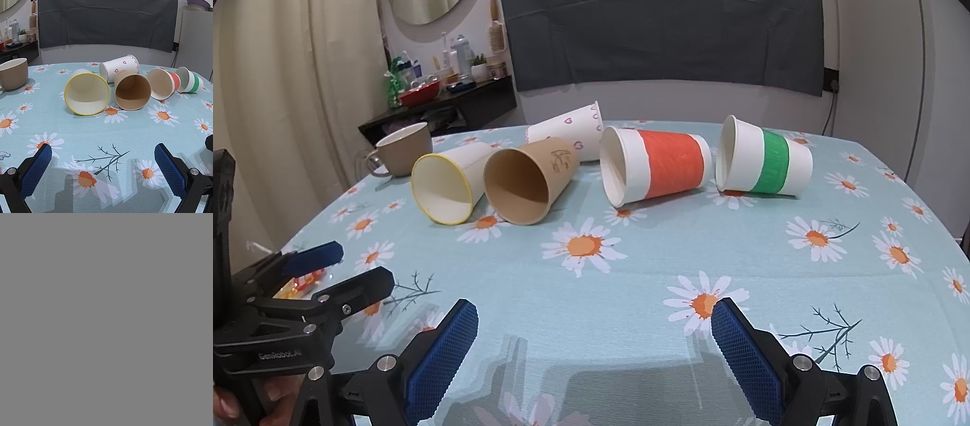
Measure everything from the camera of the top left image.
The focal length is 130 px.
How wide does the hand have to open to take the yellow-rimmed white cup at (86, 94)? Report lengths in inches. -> About 3.0 inches.
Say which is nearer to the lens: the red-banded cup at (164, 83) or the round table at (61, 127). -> The round table.
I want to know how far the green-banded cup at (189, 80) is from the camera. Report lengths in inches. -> About 11.1 inches.
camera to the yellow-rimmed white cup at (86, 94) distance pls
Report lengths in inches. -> About 9.2 inches.
